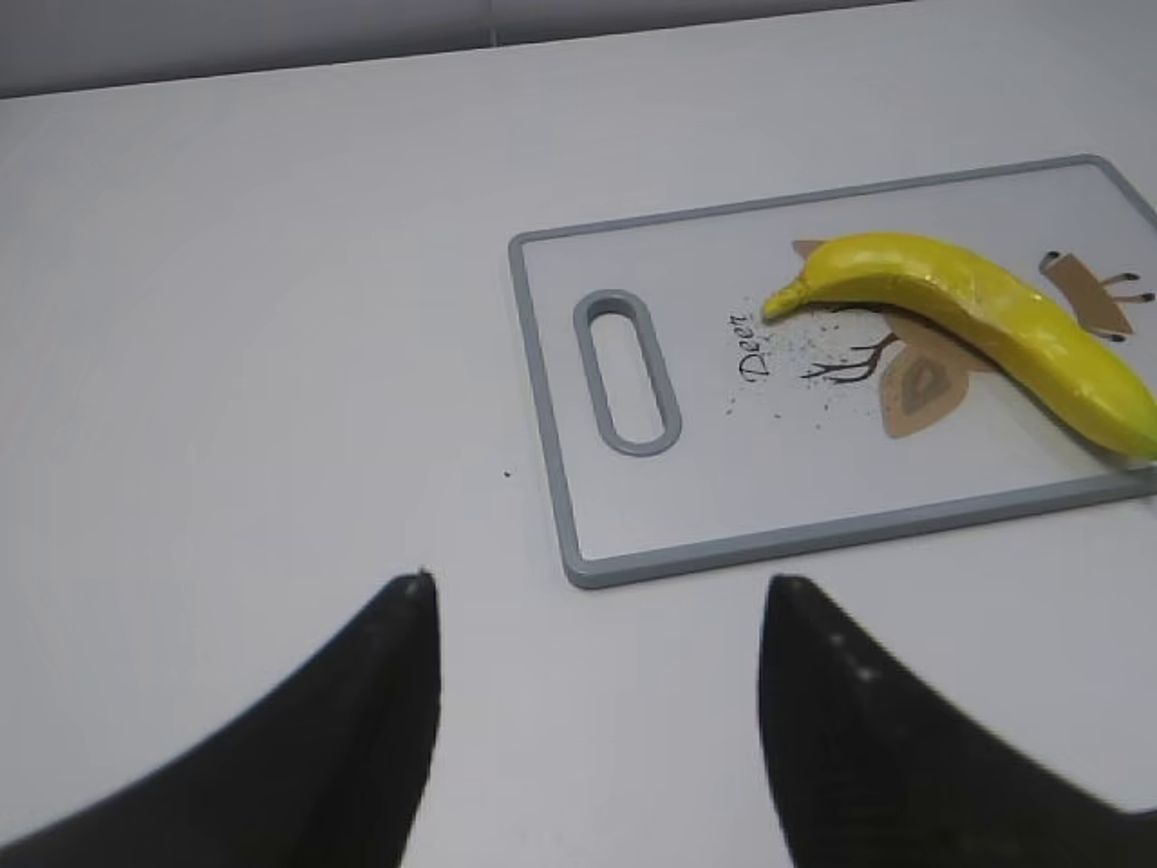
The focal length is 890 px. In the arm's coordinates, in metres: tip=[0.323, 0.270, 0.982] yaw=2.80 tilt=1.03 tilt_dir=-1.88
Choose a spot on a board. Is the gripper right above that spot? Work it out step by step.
Board: pixel (722, 543)
Where the gripper would land: below the picture
Error right in the picture: about 0.042 m
Error up in the picture: about 0.132 m
Picture right, in the arm's axes = (cos(yaw), sin(yaw)) = (cos(2.80), sin(2.80)) = (-0.942, 0.335)
Picture up, in the arm's axes = (-sin(yaw), cos(yaw)) = (-0.335, -0.942)
Move = error right * picture right + error up * picture up = 0.042 * (-0.942, 0.335) + 0.132 * (-0.335, -0.942) = (-0.084, -0.110) m
New position = tip + move = (0.323, 0.270) + (-0.084, -0.110) = (0.239, 0.160) m
Distance to move = sqrt((-0.084)^2 + (-0.110)^2) = 0.138 m
Lined up (within 0.02 m)? 0.138 >= 0.02, so no
